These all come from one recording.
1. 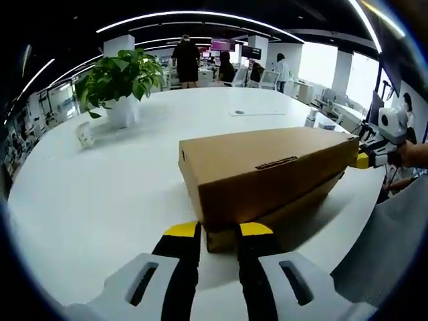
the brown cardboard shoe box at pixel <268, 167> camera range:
94mm.
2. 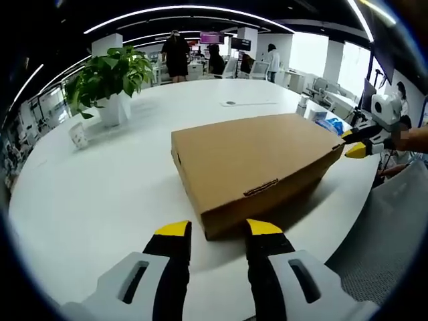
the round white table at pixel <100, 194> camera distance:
216mm.
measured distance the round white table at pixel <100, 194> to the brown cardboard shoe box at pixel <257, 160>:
312mm.
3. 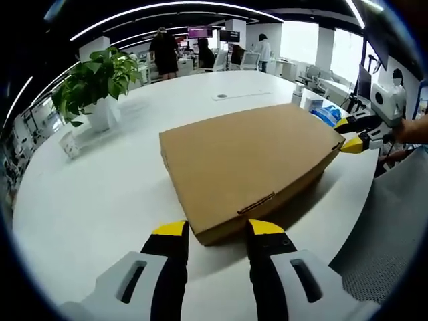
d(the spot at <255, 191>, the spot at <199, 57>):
2986mm.
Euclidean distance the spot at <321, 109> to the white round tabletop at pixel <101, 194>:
692mm.
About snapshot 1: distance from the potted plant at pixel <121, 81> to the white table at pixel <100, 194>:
339mm.
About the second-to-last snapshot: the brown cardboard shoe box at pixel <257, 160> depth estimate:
151mm.
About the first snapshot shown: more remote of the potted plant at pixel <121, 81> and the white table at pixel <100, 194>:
The potted plant.
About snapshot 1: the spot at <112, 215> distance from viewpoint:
191mm.
